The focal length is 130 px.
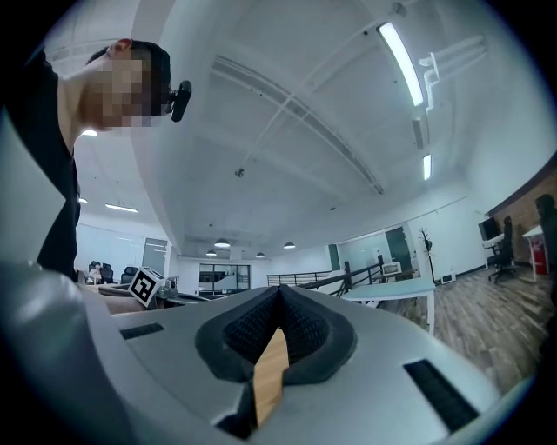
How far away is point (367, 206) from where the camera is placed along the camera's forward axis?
4.484 meters

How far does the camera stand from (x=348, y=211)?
200.20 inches

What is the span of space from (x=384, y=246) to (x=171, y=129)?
752.6cm

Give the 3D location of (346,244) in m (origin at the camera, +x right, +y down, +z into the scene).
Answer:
(3.521, 1.200, 6.392)

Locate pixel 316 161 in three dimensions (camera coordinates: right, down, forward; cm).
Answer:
(87.3, -143.8, 289.4)

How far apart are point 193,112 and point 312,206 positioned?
4.470m

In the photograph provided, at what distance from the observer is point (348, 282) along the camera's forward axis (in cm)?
453.5

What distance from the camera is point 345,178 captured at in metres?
3.504

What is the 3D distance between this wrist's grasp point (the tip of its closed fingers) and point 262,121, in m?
2.585

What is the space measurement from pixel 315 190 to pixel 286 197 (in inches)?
37.63

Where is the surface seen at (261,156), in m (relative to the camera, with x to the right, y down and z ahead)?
(-0.389, -1.430, 2.665)

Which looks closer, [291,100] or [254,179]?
[291,100]

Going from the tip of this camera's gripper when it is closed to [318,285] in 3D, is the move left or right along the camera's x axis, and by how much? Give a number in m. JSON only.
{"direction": "right", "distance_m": 0.496}

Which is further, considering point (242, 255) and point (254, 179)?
point (242, 255)

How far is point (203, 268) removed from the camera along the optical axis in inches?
237.98

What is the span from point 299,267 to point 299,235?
1.598 meters

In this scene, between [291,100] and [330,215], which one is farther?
[330,215]

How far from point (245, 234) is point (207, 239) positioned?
7.784ft

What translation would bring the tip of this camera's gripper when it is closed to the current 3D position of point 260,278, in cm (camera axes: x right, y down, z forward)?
(-100.1, 299.7, 657.8)

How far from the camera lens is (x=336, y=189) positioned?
3.976 m

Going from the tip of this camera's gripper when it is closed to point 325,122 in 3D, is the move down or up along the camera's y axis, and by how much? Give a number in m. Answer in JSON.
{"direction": "up", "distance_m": 1.785}

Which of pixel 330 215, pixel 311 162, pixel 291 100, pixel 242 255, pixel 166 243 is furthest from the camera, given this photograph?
pixel 242 255

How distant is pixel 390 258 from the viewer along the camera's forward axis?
4694mm

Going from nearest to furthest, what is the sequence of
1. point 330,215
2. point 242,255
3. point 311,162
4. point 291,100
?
point 291,100 < point 311,162 < point 330,215 < point 242,255

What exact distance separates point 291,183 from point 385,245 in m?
5.123

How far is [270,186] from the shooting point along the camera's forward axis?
12.100ft

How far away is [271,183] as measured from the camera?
3583 mm
